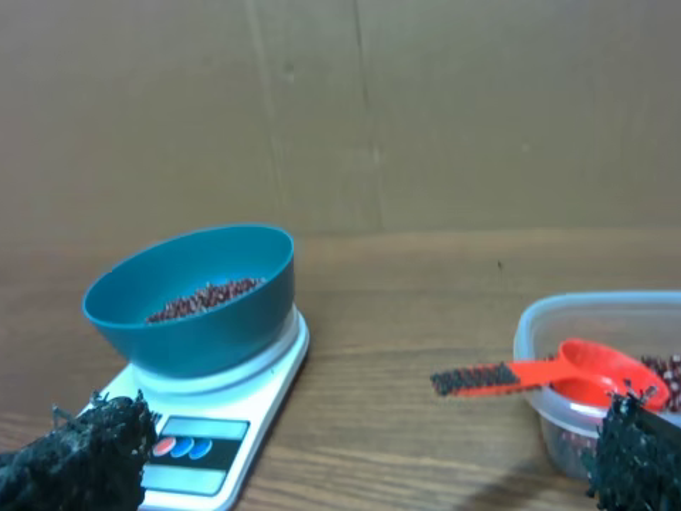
* **the white scale at <219, 409>/the orange scoop at <590, 374> closer to jaws:** The orange scoop
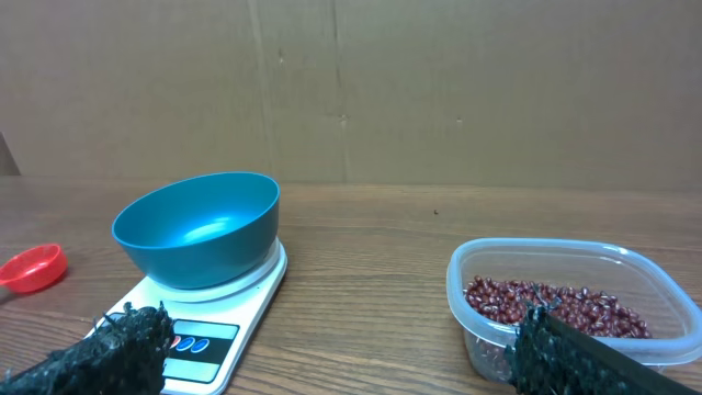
* **the white scale at <215, 313>/the blue bowl at <195, 230> closer to jaws:** The white scale
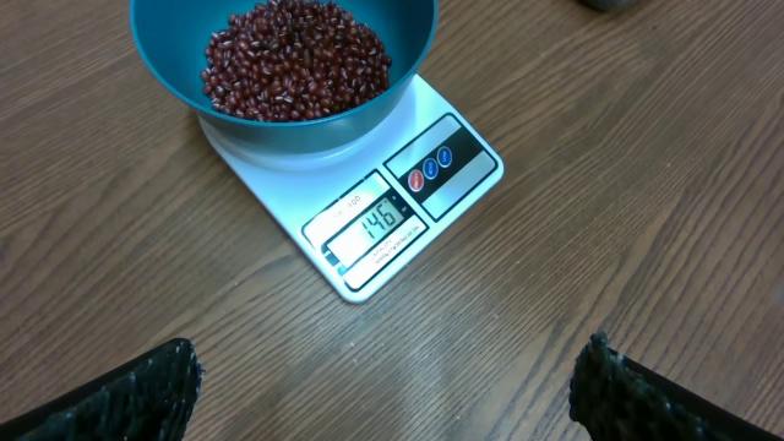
* **the blue bowl at <173, 23>/the white scale at <365, 197> closer to jaws:** The white scale
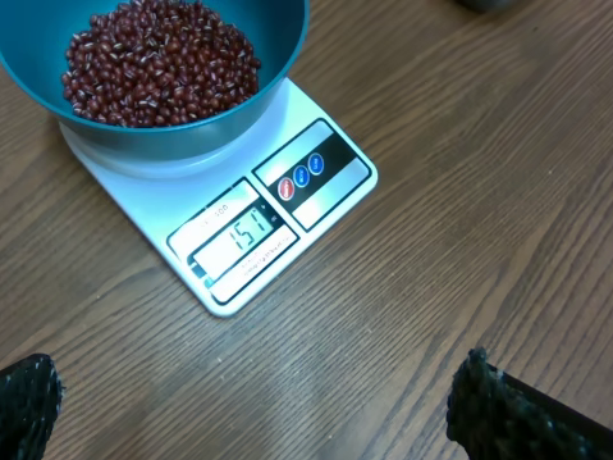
* **the blue bowl at <32, 24>/the display at <248, 230> closer to jaws:** The display
